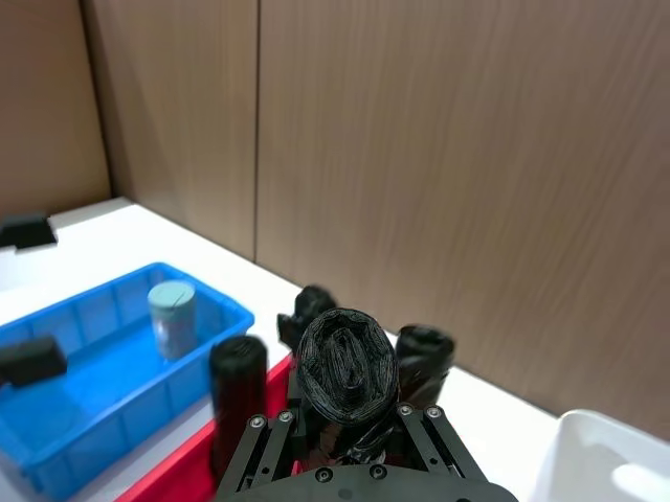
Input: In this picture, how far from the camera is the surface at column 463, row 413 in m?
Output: 0.467
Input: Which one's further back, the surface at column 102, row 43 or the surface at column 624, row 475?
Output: surface at column 102, row 43
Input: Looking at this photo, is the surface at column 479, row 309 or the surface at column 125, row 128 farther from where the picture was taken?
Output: surface at column 125, row 128
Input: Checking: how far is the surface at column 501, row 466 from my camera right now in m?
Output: 0.411
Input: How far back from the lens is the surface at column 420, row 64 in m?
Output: 0.421
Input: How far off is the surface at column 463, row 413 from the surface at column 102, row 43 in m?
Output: 0.794
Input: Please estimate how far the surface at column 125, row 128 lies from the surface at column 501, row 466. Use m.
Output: 0.781
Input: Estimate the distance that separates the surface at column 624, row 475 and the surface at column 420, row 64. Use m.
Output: 0.419
